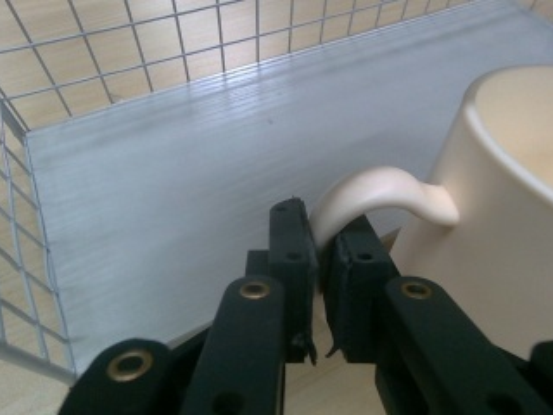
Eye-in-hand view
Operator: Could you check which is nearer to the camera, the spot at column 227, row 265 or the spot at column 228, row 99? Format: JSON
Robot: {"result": "spot at column 227, row 265"}
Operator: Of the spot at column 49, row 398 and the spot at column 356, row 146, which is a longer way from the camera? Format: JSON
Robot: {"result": "spot at column 356, row 146"}
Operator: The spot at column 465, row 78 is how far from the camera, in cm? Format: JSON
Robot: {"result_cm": 27.5}
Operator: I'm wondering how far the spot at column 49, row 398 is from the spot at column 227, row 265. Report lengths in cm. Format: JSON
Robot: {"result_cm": 9.2}
